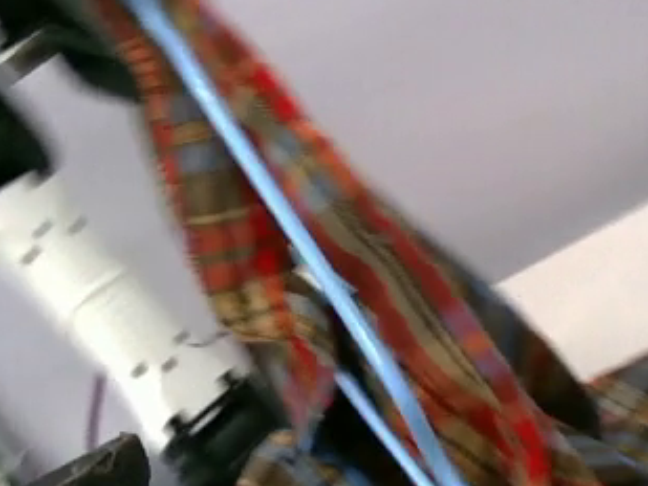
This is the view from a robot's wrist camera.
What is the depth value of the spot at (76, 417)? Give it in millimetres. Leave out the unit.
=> 855
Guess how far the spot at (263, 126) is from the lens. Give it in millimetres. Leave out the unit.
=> 242
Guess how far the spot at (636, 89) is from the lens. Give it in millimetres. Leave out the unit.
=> 890
